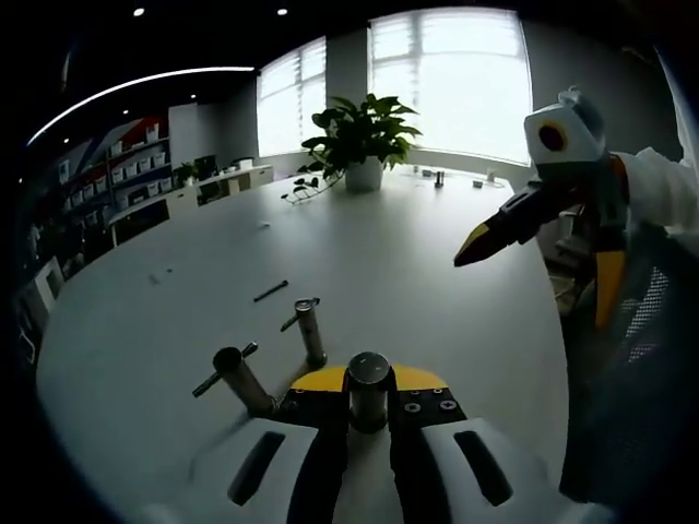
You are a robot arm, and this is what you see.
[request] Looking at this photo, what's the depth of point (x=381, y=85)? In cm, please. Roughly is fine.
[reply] 200cm
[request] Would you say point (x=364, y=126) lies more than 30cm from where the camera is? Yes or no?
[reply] yes
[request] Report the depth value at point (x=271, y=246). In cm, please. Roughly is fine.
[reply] 39cm
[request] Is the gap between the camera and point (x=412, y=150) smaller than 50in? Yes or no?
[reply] no
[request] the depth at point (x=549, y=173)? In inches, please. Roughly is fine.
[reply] 6in
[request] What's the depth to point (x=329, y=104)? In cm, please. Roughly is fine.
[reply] 238cm
